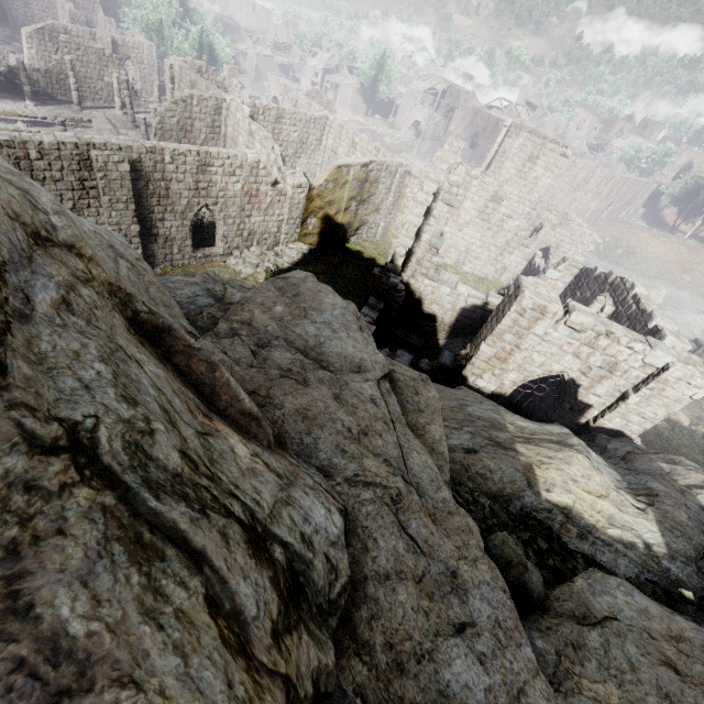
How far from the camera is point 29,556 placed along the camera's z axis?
110 centimetres

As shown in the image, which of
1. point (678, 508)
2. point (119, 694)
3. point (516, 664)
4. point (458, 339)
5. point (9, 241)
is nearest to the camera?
point (119, 694)

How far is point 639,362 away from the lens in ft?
34.5

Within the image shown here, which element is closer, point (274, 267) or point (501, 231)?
point (274, 267)

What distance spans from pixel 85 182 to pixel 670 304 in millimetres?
58667

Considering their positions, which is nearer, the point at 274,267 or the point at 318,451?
the point at 318,451

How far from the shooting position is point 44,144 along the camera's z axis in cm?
1395

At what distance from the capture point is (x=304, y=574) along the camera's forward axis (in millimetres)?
2037

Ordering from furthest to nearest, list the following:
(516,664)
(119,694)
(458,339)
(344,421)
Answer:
(458,339) → (344,421) → (516,664) → (119,694)

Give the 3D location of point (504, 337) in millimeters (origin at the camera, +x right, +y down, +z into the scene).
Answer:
(4781, -466, 11047)

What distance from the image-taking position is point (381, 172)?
85.4 ft

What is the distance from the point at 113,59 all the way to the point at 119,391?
1928 inches

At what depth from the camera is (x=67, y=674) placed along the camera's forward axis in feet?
2.93

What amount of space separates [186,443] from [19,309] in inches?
43.5

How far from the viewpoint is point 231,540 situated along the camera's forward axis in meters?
1.63

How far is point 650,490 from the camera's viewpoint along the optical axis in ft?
22.4

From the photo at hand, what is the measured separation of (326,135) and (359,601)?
36.4m

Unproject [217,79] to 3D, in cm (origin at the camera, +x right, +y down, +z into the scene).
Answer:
(-1248, -2521, 3259)

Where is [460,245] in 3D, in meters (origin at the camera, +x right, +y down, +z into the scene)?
(8.90, -8.72, 28.91)

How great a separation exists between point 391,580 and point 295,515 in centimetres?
99

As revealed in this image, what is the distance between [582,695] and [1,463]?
4.39 m

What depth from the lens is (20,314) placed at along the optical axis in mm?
1835

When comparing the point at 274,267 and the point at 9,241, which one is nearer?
the point at 9,241
